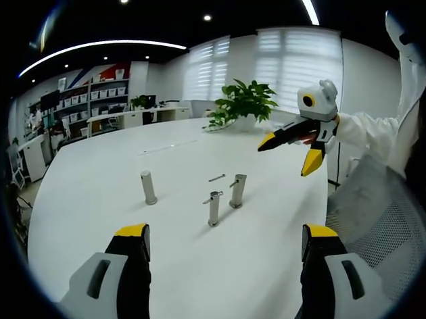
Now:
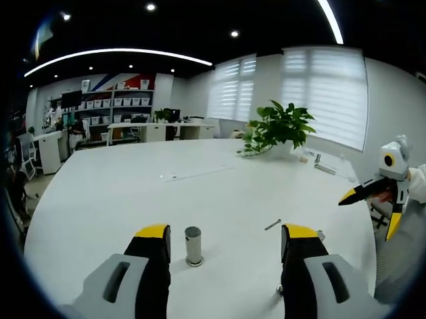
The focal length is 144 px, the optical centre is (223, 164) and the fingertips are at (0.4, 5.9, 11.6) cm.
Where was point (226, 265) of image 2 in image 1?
[172, 204]
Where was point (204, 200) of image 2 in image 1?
[166, 165]
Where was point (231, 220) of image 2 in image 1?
[184, 176]
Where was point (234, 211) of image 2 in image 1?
[187, 170]
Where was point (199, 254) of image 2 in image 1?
[153, 194]
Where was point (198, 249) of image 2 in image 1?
[151, 188]
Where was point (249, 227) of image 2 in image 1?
[196, 180]
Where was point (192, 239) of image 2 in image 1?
[144, 177]
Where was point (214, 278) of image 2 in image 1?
[162, 211]
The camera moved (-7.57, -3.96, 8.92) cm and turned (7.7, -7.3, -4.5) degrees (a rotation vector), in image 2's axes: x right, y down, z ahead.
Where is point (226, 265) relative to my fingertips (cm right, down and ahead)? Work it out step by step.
Match in image 1: (172, 204)
Lens distortion: too large to triangulate
Estimated depth ≈ 16.8 cm
Right of the camera ≈ 0.4 cm
Down from the camera ≈ 14.6 cm
From the fingertips = (right, down, depth) - fingertips = (0.4, 14.6, 16.8) - (0.4, 5.9, 11.6) = (0.0, 8.7, 5.2) cm
If I closed now, would that point be between the fingertips? no
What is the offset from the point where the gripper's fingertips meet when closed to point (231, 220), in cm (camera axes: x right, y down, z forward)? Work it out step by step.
Match in image 1: (184, 176)
Lens distortion: too large to triangulate
Estimated depth ≈ 27.2 cm
Right of the camera ≈ 1.6 cm
Down from the camera ≈ 11.3 cm
From the fingertips = (right, down, depth) - fingertips = (1.6, 11.3, 27.2) - (0.4, 5.9, 11.6) = (1.2, 5.4, 15.6) cm
If I closed now, would that point be between the fingertips? no
